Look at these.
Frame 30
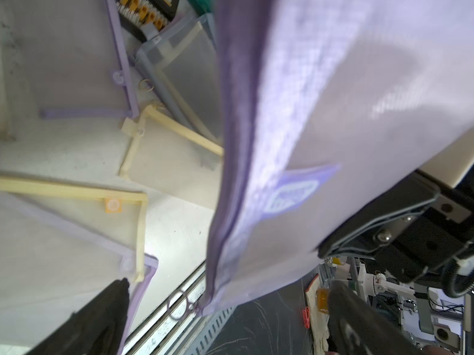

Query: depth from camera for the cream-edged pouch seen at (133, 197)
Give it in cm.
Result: 29.5 centimetres
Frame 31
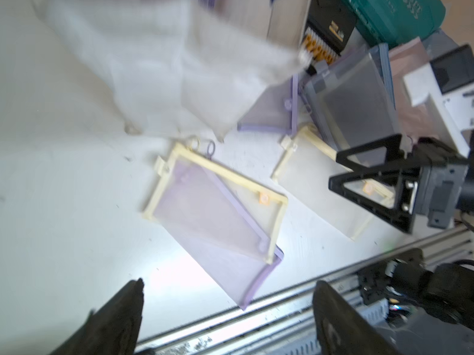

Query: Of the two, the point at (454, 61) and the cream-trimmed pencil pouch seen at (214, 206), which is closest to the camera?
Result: the point at (454, 61)
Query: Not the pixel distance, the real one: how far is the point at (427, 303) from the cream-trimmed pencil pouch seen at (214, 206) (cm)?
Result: 42.0 centimetres
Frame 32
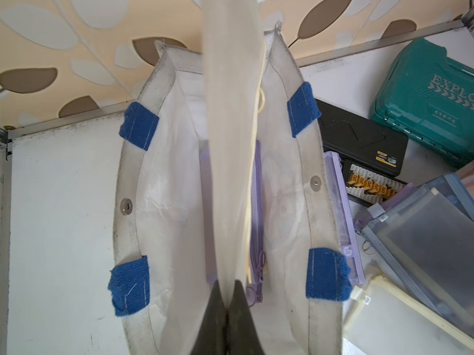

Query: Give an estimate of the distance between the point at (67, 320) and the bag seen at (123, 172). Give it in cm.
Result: 37.3 centimetres
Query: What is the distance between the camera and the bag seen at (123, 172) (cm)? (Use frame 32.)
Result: 18.6 centimetres
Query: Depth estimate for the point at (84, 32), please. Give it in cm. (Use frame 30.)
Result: 27.0 centimetres
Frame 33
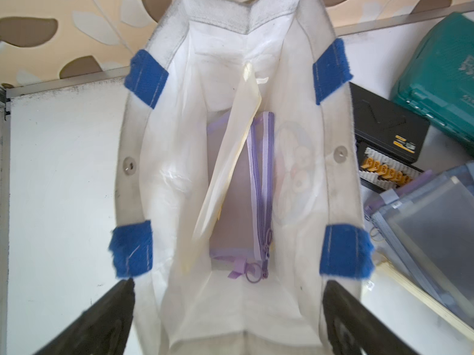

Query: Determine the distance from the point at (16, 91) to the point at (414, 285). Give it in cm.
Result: 85.4 centimetres
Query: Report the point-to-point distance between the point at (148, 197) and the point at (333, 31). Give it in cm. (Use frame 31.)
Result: 45.4 centimetres
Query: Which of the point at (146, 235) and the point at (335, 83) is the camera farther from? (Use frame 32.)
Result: the point at (335, 83)
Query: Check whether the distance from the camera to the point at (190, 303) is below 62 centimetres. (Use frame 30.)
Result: yes
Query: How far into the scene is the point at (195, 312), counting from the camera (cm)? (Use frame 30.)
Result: 35.2 centimetres
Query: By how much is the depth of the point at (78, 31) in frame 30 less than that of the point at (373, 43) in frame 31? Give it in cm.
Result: 19.3 centimetres
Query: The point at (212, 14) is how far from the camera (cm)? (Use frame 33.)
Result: 19.4 centimetres
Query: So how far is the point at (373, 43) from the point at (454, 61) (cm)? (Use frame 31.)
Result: 33.2 centimetres
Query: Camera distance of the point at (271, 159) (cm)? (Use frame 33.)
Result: 28.5 centimetres
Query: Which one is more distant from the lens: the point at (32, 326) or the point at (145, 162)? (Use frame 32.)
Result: the point at (32, 326)
